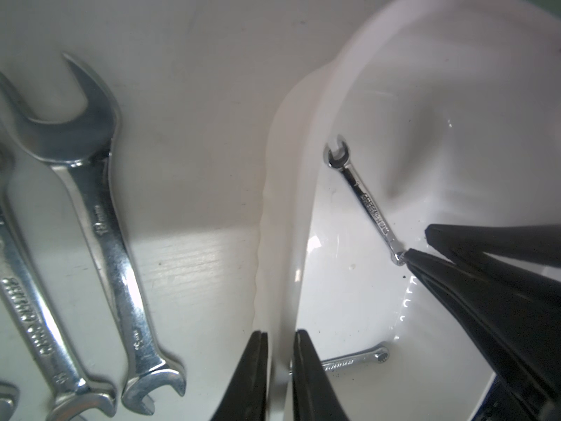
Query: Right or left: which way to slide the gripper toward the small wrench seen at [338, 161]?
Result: Right, that's it.
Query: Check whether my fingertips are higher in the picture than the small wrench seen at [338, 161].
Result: No.
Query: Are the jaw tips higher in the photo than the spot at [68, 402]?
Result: Yes.
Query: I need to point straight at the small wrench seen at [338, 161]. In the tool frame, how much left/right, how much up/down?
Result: It's 0.031 m right and 0.050 m up.
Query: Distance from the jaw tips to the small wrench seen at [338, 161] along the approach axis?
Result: I'd say 0.065 m.
